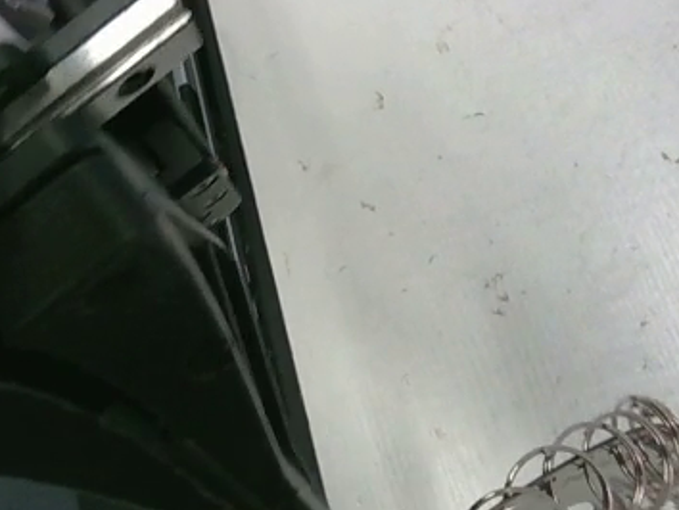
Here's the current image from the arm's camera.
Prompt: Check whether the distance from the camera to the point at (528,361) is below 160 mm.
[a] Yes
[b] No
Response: b

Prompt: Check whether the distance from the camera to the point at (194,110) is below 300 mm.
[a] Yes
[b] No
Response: b

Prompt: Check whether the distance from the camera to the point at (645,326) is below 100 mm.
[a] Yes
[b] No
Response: b

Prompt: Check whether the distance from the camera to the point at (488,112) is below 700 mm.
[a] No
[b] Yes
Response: b

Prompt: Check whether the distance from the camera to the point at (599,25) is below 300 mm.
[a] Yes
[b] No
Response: b

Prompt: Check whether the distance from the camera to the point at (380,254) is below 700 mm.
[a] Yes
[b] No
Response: a

